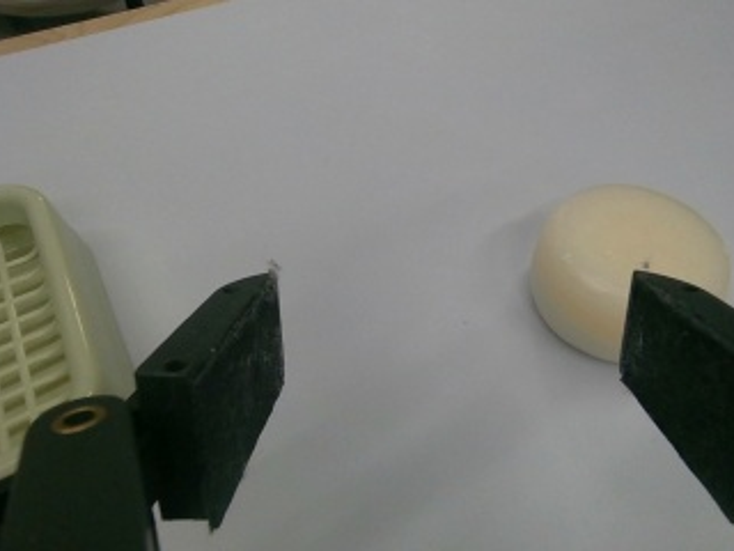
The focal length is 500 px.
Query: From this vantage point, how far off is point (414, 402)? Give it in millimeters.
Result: 173
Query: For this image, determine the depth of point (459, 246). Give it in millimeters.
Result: 214
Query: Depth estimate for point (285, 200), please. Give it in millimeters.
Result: 235
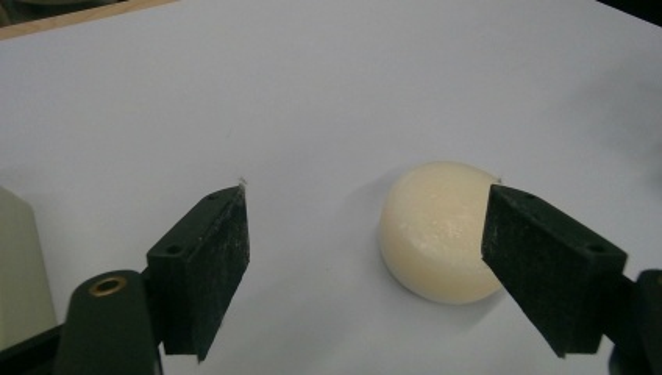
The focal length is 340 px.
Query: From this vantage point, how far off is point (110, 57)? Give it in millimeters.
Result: 268
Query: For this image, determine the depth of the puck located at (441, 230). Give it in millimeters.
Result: 146
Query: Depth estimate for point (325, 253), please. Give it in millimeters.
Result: 174
